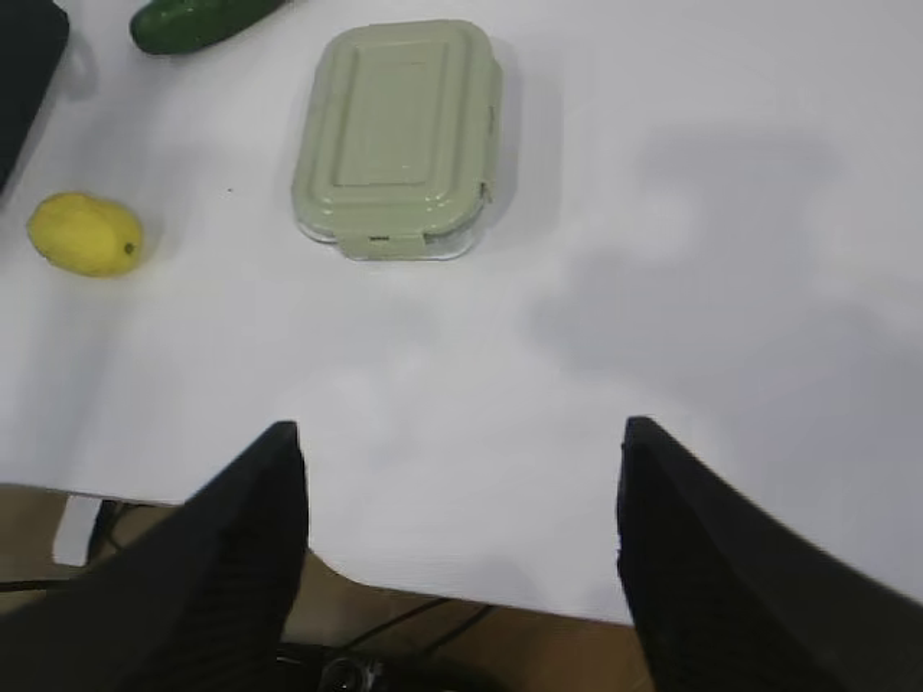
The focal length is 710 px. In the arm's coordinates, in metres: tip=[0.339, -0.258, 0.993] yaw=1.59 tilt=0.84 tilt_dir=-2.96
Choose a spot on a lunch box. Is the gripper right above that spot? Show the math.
Lunch box: at (400, 137)
Where the gripper would land: (538, 562)
Offset right in the image ~ -0.057 m
Offset up in the image ~ 0.209 m
Image right, in the arm's axes = (cos(yaw), sin(yaw)) = (cos(1.59), sin(1.59)) = (-0.019, 1.000)
Image up, in the arm's axes = (-sin(yaw), cos(yaw)) = (-1.000, -0.019)
Move = offset right * image right + offset up * image up = -0.057 * (-0.019, 1.000) + 0.209 * (-1.000, -0.019) = (-0.208, -0.061) m
Goal = tip + move = (0.339, -0.258) + (-0.208, -0.061) = (0.131, -0.319) m
Distance to move = sqrt((-0.208)**2 + (-0.061)**2) = 0.217 m
Lined up (within 0.02 m)? 0.217 >= 0.02, so no
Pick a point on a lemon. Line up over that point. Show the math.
Lemon: at (85, 234)
Where the gripper would land: (538, 562)
Offset right in the image ~ -0.242 m
Offset up in the image ~ 0.182 m
Image right, in the arm's axes = (cos(yaw), sin(yaw)) = (cos(1.59), sin(1.59)) = (-0.019, 1.000)
Image up, in the arm's axes = (-sin(yaw), cos(yaw)) = (-1.000, -0.019)
Move = offset right * image right + offset up * image up = -0.242 * (-0.019, 1.000) + 0.182 * (-1.000, -0.019) = (-0.177, -0.245) m
Goal = tip + move = (0.339, -0.258) + (-0.177, -0.245) = (0.162, -0.503) m
Distance to move = sqrt((-0.177)**2 + (-0.245)**2) = 0.302 m
Lined up before moving (within 0.02 m)? 0.302 >= 0.02, so no
